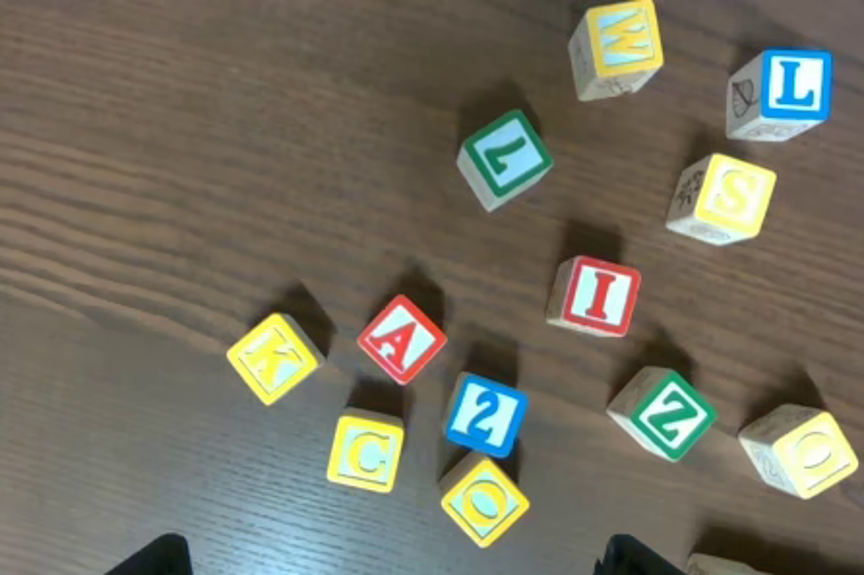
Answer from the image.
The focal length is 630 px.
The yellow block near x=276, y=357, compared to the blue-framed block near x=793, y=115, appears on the left side in the image.
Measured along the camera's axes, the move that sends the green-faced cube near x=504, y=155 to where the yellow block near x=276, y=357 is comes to 0.10 meters left, 0.09 meters down and 0.00 meters forward.
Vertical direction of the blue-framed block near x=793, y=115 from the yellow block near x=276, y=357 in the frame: up
